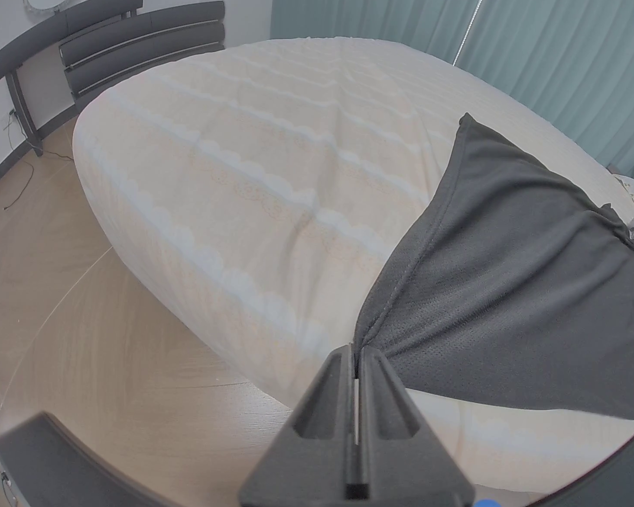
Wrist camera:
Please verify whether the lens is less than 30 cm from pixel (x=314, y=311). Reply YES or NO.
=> YES
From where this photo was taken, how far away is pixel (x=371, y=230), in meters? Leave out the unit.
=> 0.159
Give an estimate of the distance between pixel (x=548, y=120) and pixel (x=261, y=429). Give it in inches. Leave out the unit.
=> 79.7
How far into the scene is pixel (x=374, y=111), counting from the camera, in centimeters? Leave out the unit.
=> 26.1
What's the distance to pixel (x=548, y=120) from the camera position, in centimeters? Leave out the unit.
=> 80.3
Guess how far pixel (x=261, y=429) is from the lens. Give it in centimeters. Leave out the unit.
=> 41.0
